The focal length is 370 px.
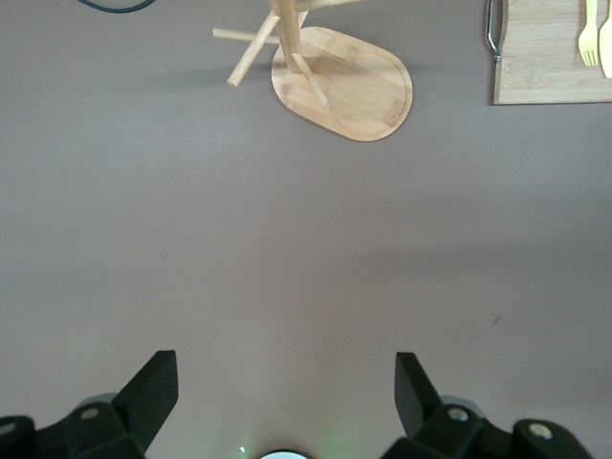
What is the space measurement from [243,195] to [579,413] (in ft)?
2.356

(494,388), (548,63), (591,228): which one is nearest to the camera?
(548,63)

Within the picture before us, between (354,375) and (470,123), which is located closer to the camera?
(470,123)

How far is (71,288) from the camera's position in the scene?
63.3 centimetres

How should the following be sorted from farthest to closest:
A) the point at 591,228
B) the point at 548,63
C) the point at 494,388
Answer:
the point at 494,388, the point at 591,228, the point at 548,63

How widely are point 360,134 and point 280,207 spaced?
0.560 ft

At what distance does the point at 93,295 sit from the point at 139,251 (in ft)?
0.385

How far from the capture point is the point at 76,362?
0.660 m

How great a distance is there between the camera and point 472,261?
2.029 feet

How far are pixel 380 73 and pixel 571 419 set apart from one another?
70.0 centimetres

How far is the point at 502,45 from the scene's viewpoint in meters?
0.540

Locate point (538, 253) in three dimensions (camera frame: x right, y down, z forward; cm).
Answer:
(38.4, 3.4, 61.5)

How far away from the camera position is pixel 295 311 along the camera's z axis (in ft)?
2.091

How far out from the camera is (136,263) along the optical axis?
2.045ft

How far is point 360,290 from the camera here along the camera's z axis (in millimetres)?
629

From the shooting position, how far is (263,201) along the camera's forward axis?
0.602 metres

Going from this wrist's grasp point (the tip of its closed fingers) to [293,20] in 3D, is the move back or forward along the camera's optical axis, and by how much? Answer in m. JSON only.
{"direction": "forward", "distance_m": 0.189}

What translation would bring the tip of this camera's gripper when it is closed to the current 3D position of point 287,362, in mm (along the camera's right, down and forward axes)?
(-28, 167, 492)

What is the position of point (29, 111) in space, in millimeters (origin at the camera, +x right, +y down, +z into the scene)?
(-440, -192, 578)

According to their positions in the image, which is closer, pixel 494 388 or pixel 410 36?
pixel 410 36

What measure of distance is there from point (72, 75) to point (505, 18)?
2.149 ft

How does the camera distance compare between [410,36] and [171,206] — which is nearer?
[410,36]

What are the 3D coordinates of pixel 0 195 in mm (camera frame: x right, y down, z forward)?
(-506, -62, 603)

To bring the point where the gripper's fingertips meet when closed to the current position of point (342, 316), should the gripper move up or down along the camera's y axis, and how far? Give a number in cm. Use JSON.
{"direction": "down", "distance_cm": 8.1}

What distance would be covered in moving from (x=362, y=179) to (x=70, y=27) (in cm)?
50.1

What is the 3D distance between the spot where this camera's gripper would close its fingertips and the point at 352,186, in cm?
46.1

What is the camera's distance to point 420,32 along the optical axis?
552mm
